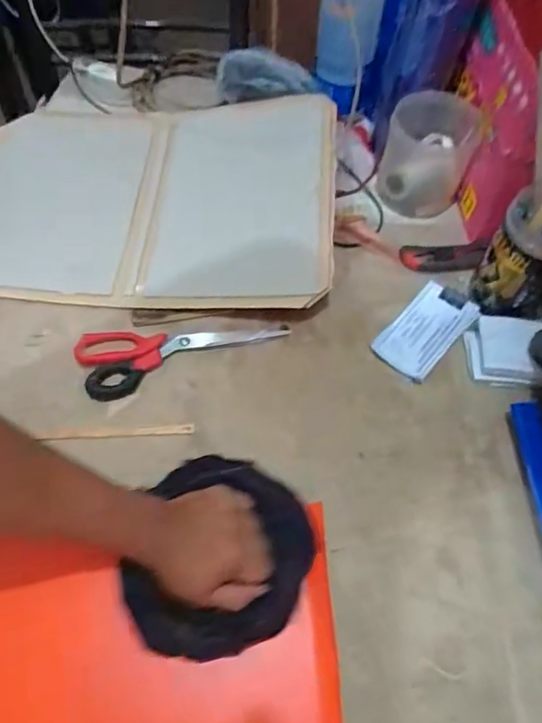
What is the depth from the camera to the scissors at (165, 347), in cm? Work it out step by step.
Edges: (76, 343), (289, 335)
Physical size across the view ≈ 23.6 cm
Size in the image = √((289 - 76)² + (343 - 335)²) = 213 px
Focal length ≈ 520 px
Distance from the camera = focal length · physical size / size in the image = 520 · 23.6 / 213 = 57.6 cm
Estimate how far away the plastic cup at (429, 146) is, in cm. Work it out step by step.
Edges: (445, 91), (412, 218)
Physical size across the view ≈ 17.3 cm
Size in the image = √((445 - 412)² + (218 - 91)²) = 131 px
Distance from the camera = focal length · physical size / size in the image = 520 · 17.3 / 131 = 68.7 cm
